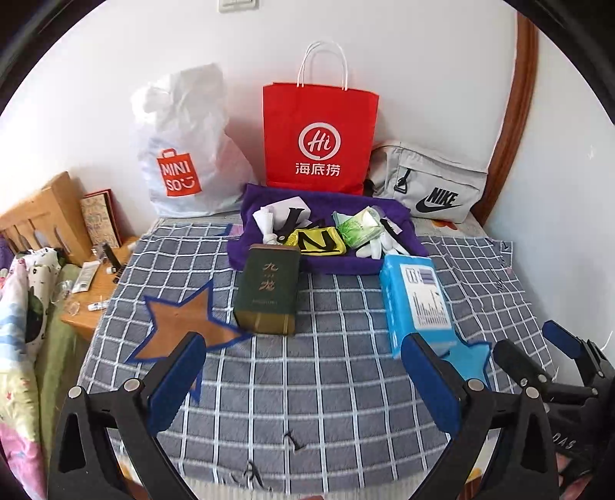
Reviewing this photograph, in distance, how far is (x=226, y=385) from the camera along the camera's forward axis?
0.27 meters

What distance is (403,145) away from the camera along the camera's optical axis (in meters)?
0.45

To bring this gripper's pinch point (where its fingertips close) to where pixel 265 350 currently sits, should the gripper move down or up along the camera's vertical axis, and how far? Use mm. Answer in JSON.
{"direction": "down", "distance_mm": 78}

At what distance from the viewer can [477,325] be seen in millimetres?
329

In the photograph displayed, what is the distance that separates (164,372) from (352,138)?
49.4cm

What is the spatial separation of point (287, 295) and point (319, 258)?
0.11 meters

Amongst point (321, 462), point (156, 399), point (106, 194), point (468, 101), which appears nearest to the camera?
point (156, 399)

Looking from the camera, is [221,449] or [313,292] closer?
[221,449]

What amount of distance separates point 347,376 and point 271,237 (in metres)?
0.26

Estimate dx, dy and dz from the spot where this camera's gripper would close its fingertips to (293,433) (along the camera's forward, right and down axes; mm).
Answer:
(102, -12, 164)

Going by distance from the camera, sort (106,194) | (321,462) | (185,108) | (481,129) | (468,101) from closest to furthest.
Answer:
1. (321,462)
2. (185,108)
3. (468,101)
4. (481,129)
5. (106,194)

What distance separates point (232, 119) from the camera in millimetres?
476

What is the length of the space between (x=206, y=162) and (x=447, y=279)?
0.51 meters

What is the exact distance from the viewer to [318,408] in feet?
0.84

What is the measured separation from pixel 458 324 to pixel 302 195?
41.6cm

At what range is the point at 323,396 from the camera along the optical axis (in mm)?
268

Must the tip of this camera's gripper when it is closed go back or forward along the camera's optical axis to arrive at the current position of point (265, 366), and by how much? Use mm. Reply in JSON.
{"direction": "forward", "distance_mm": 160}

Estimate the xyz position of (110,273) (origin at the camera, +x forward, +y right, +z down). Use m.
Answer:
(0.569, -0.619, 0.019)

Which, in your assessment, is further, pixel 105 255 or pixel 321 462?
pixel 105 255

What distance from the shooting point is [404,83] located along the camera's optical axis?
41.7 cm

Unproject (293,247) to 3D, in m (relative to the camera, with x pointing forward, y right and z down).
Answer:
(0.358, -0.016, -0.031)

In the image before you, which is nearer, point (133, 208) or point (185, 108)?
point (185, 108)

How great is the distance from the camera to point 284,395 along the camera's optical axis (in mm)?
265

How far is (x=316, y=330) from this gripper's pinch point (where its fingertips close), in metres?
0.21

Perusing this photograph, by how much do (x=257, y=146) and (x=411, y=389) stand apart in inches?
23.83

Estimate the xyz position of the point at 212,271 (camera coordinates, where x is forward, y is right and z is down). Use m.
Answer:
(0.393, -0.159, 0.007)

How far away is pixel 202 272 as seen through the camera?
1.283 ft
